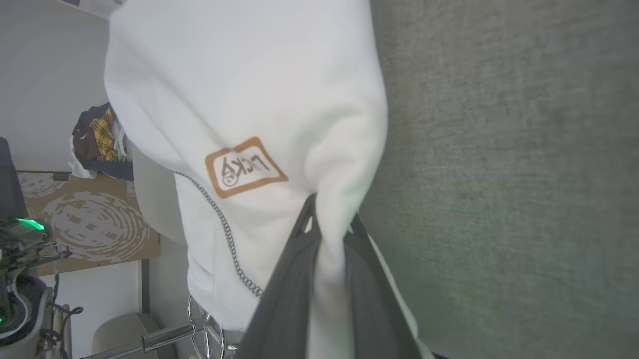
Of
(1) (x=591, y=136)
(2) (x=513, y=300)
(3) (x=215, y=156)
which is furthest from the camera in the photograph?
(3) (x=215, y=156)

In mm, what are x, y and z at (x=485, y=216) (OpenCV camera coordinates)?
(56, 12, 81)

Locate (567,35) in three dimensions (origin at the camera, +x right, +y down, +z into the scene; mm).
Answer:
(65, -38, 61)

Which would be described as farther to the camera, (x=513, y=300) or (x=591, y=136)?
(x=513, y=300)

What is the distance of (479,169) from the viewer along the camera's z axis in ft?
0.261

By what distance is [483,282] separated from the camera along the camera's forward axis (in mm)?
86

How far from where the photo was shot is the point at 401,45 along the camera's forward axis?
0.089 m

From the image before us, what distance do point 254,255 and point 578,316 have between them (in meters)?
0.118

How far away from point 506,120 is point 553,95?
0.49 inches

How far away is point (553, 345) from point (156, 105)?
0.197 m

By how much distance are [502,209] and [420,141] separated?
0.035 metres

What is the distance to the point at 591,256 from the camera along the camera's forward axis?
6.5 centimetres

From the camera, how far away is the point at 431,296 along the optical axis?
10.1cm

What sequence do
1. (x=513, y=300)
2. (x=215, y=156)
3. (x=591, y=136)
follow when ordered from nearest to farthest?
(x=591, y=136) < (x=513, y=300) < (x=215, y=156)

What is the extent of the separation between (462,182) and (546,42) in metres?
0.045

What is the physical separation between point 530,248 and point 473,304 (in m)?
0.031

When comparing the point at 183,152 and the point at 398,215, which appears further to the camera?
the point at 183,152

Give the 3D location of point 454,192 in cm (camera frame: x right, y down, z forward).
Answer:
(4.8, 0.5, 8.6)

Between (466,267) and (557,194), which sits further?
(466,267)

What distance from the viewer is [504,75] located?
71mm

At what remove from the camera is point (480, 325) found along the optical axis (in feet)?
0.296

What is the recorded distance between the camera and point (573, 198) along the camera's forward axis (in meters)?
0.066

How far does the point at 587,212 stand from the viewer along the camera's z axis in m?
0.064
